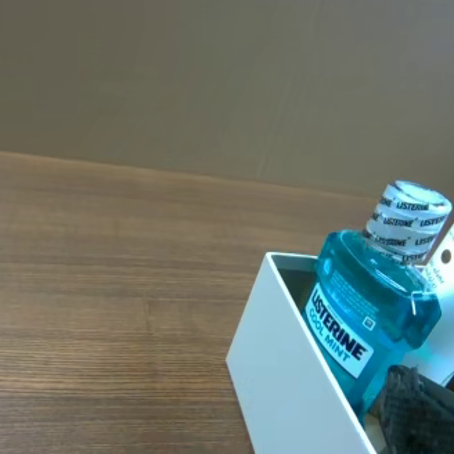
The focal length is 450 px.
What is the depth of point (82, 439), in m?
0.264
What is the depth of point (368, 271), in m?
0.234
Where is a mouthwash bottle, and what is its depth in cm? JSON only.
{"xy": [374, 305], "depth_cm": 23.0}
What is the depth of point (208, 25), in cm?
53.4
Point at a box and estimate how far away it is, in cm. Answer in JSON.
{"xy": [309, 439], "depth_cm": 21.6}
